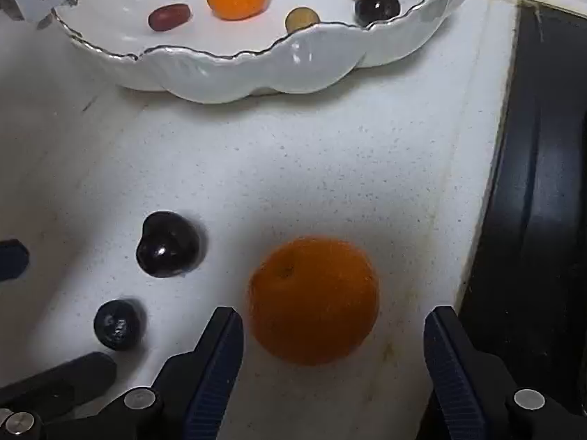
width of the orange in inches? -> Probably around 1.8 in.
In this picture, how far from the camera is the orange in inches? -> The depth is 5.1 in.
How far into the scene is the scalloped bowl, counting from the camera in inches? -> Maybe 6.9 in.
